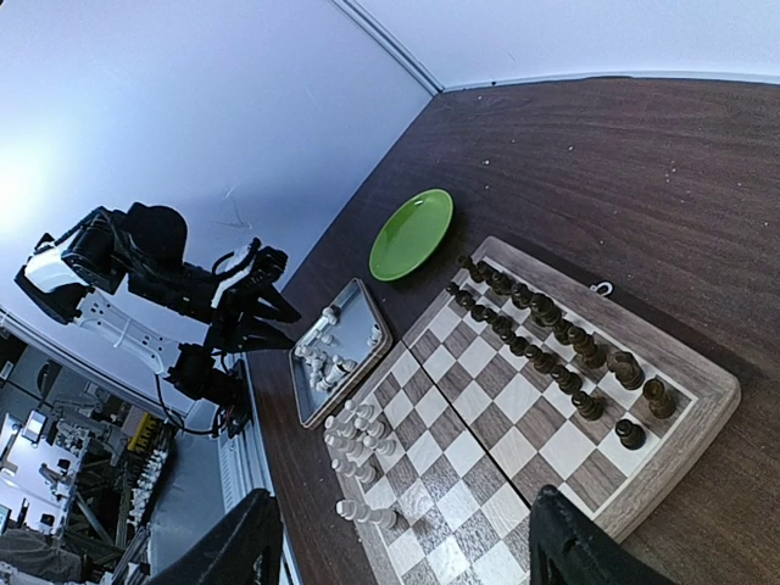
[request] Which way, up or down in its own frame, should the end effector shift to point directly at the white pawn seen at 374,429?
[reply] down
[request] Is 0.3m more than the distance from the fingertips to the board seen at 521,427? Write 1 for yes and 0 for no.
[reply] 1
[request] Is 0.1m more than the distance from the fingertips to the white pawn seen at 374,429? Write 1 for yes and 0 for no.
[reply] 0
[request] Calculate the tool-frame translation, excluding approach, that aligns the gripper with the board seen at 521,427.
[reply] 0.087m to the right / 0.114m down
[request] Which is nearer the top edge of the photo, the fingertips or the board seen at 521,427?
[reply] the board seen at 521,427
